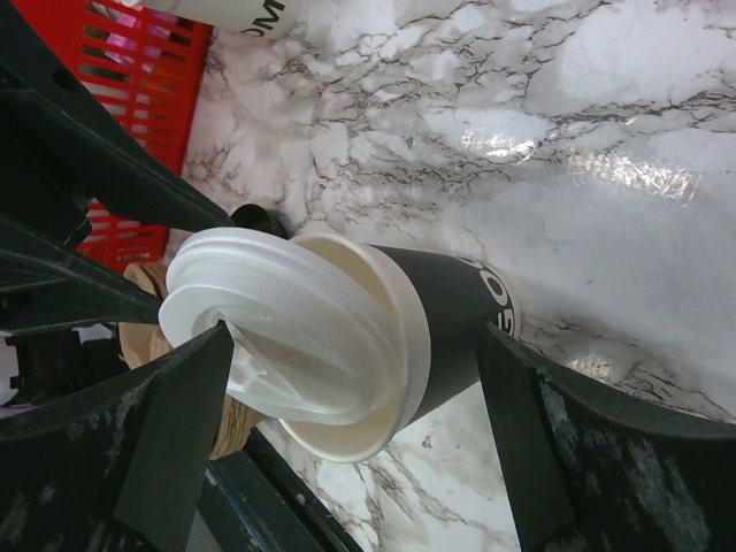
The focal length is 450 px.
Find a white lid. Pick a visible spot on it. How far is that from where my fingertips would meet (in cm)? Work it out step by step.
Where the fingertips would meet: at (352, 338), depth ≈ 14.9 cm
White lid: at (315, 357), depth ≈ 14.0 cm
Forward = object depth - fingertip depth = 14.0 - 14.9 = -0.9 cm
Right of the fingertips ≈ -1.1 cm
Down from the fingertips ≈ 0.5 cm
Straight-line distance = √(forward² + right² + down²) = √((-0.9)² + (-1.1)² + 0.5²) = 1.5 cm
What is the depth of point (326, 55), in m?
0.327
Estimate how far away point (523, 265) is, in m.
0.228
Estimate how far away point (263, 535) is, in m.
0.411
